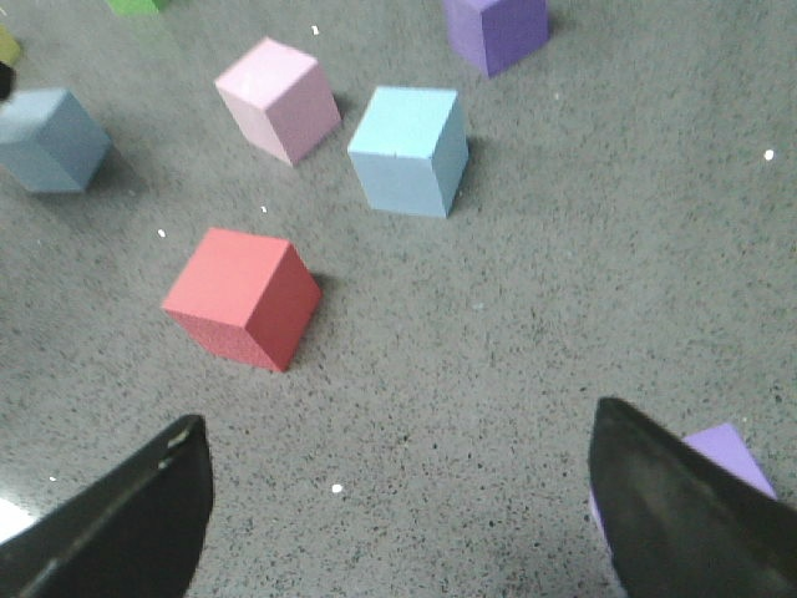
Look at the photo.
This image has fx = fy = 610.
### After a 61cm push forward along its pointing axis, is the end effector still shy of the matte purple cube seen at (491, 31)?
No.

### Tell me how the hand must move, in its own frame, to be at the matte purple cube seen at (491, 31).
Right 6.7cm; up 8.6cm; forward 41.0cm.

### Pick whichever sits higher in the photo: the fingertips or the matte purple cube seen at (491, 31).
The matte purple cube seen at (491, 31).

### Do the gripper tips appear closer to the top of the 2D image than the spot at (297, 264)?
No.

